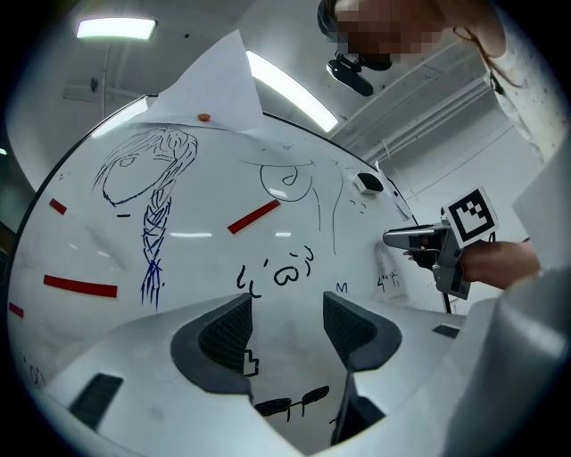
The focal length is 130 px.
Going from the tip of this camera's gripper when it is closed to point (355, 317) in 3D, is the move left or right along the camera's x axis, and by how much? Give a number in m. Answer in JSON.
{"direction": "right", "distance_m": 0.027}

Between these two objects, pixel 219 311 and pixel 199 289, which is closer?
pixel 219 311

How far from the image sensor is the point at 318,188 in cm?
24.7

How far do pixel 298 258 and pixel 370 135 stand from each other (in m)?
2.815

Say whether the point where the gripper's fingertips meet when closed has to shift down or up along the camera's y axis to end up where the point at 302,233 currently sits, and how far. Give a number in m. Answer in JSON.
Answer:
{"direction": "up", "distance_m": 0.046}

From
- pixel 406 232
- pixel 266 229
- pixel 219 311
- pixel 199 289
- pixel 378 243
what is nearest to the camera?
pixel 219 311

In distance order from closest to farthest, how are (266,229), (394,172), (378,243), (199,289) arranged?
(199,289)
(266,229)
(378,243)
(394,172)

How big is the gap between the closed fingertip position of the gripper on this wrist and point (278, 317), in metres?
0.036

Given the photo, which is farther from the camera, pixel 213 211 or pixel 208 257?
pixel 213 211

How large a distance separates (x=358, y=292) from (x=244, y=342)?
160mm

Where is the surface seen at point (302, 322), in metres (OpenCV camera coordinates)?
(0.014, 0.096, 0.120)

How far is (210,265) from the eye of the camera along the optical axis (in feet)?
0.367

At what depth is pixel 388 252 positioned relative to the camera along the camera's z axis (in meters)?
0.257

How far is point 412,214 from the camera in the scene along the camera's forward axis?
56.0cm

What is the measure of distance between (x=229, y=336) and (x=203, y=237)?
9.4 cm

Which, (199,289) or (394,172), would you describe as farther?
(394,172)

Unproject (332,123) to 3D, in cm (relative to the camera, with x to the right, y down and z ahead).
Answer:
(52.3, -123.0, 131.1)

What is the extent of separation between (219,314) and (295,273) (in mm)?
98

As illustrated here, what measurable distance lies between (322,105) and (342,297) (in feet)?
5.771

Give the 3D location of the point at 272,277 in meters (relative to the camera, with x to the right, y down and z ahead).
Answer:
(-0.016, 0.050, 0.132)

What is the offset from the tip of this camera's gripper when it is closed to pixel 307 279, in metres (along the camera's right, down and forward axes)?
(0.014, 0.006, 0.037)

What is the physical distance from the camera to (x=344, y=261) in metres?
0.186

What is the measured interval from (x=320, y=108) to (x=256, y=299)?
1764mm

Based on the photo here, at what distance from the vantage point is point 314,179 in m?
0.258

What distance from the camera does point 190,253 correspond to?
0.108 metres

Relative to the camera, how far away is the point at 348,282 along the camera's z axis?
6.67 inches

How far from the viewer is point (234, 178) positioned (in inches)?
6.85
